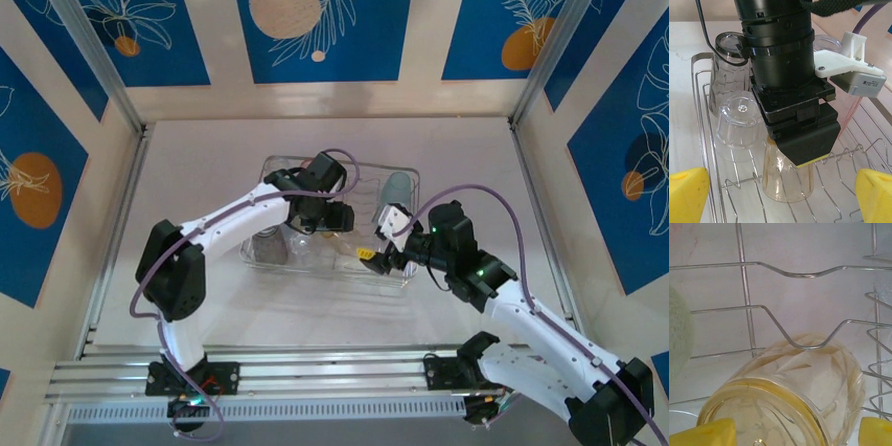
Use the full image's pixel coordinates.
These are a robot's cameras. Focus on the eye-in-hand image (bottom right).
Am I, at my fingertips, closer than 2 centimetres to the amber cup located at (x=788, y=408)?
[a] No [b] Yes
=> [b]
